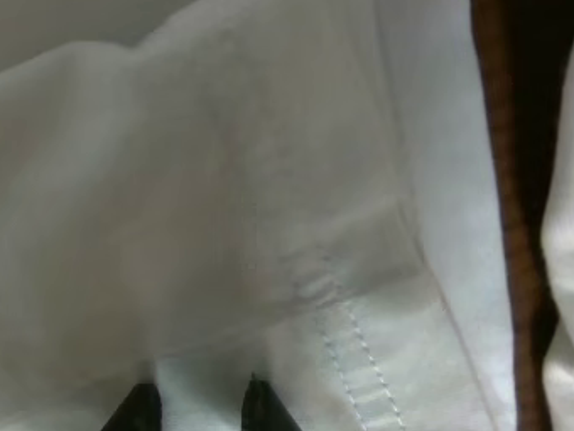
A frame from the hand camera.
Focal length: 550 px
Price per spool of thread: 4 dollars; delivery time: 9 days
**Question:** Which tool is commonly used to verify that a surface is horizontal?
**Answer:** A spirit level

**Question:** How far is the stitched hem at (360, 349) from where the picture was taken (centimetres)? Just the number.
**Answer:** 9.6

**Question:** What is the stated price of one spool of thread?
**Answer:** The stated price is 4 dollars per spool.

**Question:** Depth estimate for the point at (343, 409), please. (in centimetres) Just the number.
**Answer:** 9.9

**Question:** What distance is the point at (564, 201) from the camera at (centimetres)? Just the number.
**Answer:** 8.3

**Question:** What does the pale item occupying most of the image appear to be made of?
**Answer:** It appears to be made of woven cloth.

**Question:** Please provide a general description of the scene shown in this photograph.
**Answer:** The photograph is a slightly blurred close-up of pale, folded material with two parallel lines of stitching. A dark brown surface is visible on the right, with more pale material at the far right edge. Two dark, pointed gripper tips protrude from the bottom edge of the image.

